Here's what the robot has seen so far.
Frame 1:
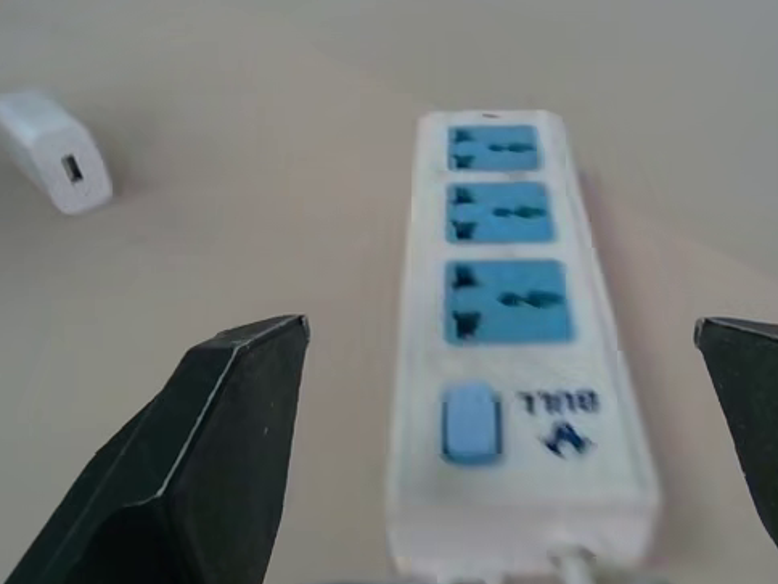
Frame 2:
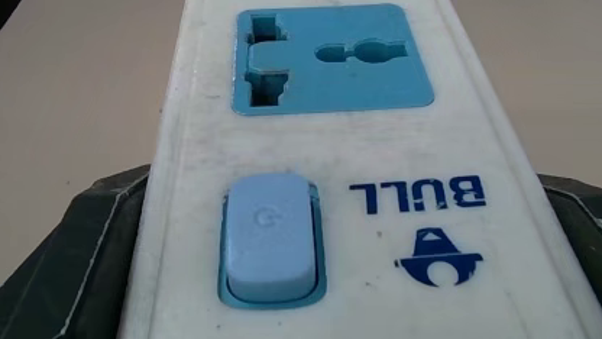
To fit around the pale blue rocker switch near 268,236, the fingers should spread 11 millimeters.
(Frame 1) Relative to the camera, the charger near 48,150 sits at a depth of 244 millimeters.
